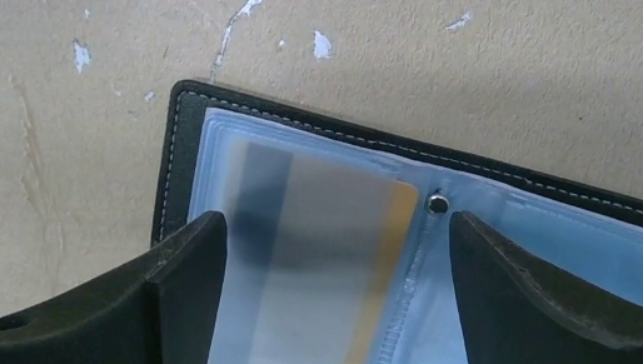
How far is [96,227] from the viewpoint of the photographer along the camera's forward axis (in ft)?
0.587

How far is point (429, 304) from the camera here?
6.36 inches

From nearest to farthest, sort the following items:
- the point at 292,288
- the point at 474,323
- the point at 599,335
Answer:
1. the point at 599,335
2. the point at 474,323
3. the point at 292,288

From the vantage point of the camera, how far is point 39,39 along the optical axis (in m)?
0.160

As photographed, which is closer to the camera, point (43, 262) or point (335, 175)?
point (335, 175)

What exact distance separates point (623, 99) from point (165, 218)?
5.34 inches

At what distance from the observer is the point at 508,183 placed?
0.147 meters

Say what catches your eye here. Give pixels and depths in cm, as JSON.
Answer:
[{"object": "card", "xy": [315, 278], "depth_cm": 17.0}]

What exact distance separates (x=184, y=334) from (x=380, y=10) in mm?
92

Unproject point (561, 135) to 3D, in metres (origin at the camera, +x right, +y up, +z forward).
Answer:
(0.064, 0.012, 0.143)

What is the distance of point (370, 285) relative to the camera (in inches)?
6.56

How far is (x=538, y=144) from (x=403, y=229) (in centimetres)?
4.4

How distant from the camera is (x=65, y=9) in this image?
15.5 cm

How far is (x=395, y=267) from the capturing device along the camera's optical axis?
0.162m

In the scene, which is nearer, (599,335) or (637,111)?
(599,335)

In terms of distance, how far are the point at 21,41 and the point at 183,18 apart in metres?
0.051

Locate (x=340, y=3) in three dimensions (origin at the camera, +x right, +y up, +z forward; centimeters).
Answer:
(0.5, 4.7, 14.1)

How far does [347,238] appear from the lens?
0.163 metres
